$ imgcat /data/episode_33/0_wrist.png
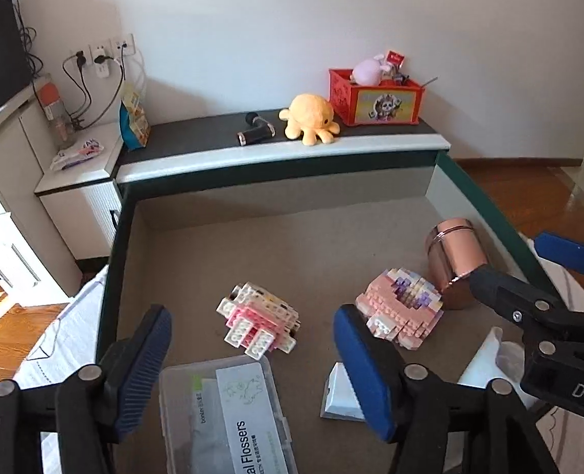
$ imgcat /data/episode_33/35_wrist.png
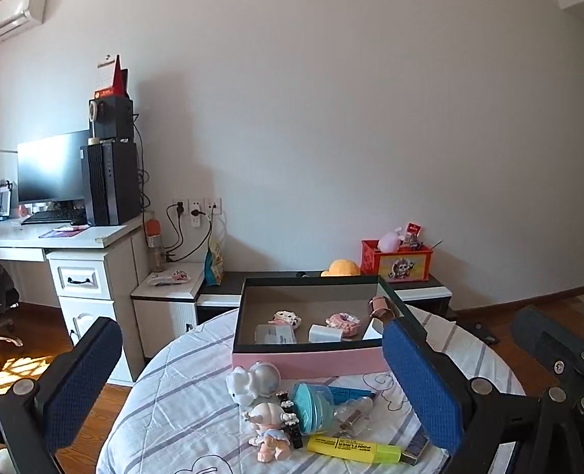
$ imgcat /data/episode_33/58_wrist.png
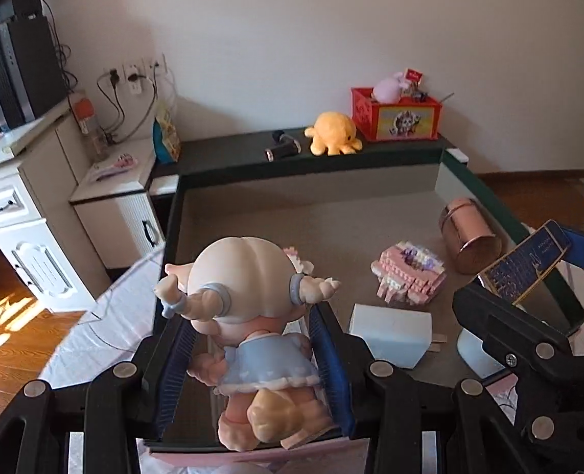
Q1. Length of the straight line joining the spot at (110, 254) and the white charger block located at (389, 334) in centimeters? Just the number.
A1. 117.0

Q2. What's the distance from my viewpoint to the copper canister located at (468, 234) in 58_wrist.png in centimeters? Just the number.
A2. 23.2

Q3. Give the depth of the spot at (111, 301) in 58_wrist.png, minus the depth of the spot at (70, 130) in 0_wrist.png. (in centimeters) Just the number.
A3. -69.9

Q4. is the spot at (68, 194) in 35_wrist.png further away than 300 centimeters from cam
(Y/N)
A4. N

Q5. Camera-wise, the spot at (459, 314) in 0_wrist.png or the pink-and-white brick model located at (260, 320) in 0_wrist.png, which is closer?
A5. pink-and-white brick model located at (260, 320) in 0_wrist.png

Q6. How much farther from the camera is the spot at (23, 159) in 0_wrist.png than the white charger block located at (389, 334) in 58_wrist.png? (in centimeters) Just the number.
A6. 52.6

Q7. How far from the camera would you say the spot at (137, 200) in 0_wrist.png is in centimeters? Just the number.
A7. 22.3

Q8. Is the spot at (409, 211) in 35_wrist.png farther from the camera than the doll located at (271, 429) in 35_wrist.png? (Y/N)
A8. Y

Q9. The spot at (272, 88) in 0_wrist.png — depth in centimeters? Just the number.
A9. 113.5

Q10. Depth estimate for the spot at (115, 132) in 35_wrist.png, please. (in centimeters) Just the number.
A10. 117.6

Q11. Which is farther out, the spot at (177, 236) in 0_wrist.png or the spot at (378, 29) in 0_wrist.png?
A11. spot at (378, 29) in 0_wrist.png

